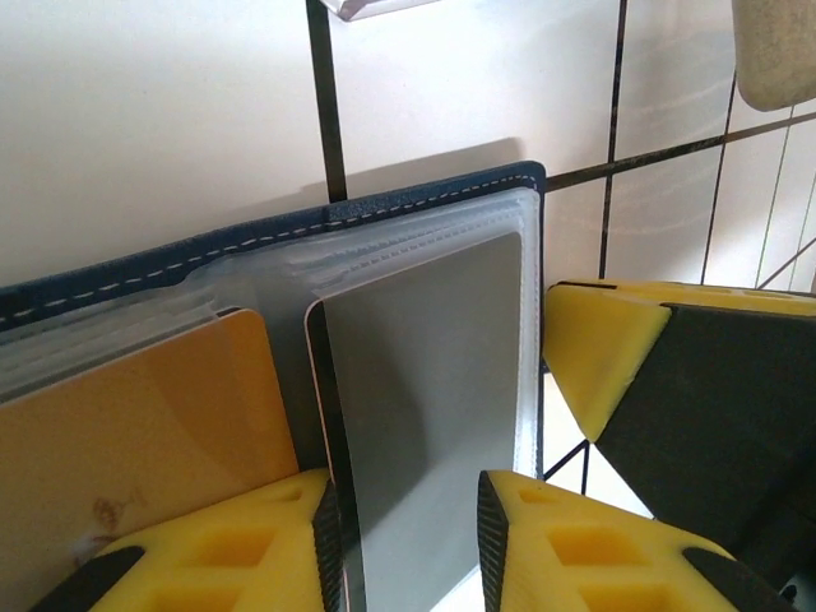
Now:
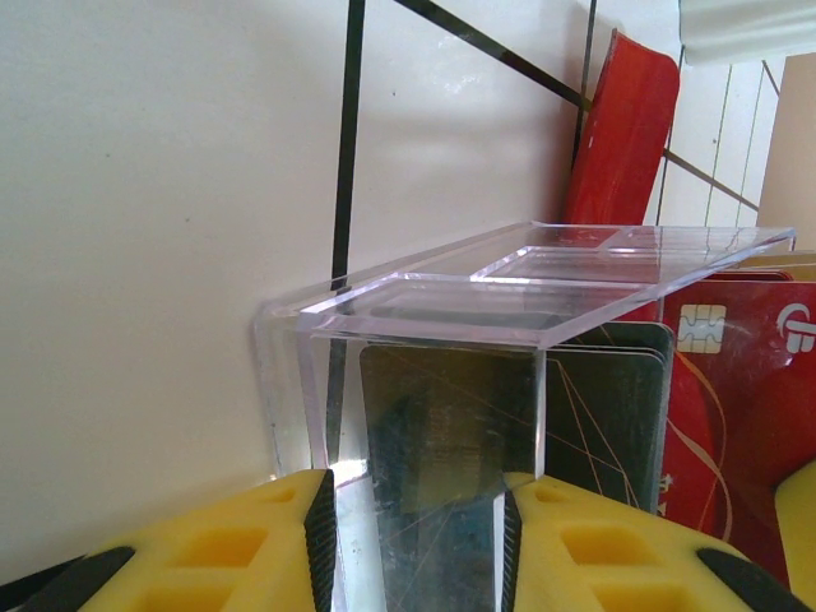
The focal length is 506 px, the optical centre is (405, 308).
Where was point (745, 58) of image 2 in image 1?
out of view
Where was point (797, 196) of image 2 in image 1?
out of view
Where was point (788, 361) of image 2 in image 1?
out of view
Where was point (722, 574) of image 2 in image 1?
on the gripper
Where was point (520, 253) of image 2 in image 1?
out of view
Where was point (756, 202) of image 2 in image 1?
out of view
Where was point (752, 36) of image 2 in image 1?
out of view
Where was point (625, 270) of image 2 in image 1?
out of view
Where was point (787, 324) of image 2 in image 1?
out of view
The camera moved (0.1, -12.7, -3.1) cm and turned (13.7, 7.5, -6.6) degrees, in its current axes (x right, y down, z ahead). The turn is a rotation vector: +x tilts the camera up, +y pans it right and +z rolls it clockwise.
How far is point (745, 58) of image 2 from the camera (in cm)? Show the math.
In image 1: out of view, so can't triangulate
Depth ≈ 23.0 cm
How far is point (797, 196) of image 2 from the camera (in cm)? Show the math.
In image 1: out of view, so can't triangulate
Depth ≈ 47.5 cm
